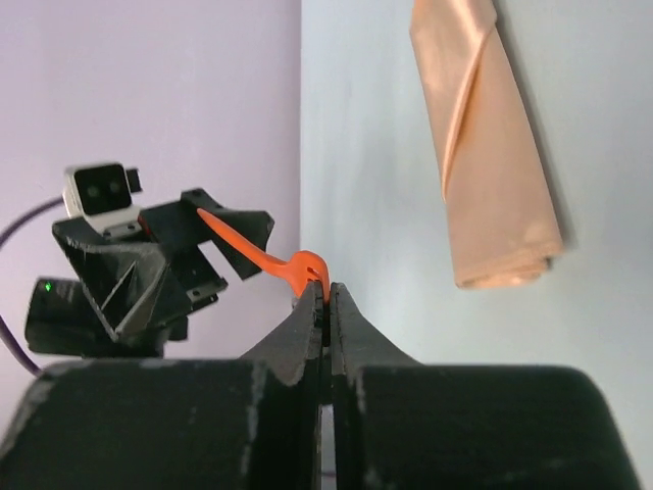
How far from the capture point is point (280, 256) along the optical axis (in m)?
0.83

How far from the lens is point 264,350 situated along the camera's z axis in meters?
0.09

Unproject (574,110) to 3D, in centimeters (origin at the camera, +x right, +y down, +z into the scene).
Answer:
(14.2, -8.0, 23.0)

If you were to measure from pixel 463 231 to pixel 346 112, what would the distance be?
323mm

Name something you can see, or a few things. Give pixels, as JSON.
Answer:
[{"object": "bright orange fork", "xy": [260, 255]}]

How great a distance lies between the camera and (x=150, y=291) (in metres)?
0.24

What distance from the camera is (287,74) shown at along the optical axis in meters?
0.81

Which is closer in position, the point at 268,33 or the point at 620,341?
the point at 620,341

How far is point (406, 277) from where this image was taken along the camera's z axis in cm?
41.4

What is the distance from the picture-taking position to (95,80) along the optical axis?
701 millimetres

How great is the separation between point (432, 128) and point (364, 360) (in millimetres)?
292

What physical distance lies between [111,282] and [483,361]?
0.28 meters

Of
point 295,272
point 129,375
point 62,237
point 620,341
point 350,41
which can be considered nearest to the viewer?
point 129,375

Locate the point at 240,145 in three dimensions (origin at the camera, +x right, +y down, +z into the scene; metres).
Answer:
(-0.180, -0.203, 0.791)

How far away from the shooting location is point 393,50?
1.400ft

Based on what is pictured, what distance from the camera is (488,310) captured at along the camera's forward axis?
0.30 metres

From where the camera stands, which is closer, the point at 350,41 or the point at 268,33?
the point at 350,41

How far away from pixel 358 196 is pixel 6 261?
61.3cm
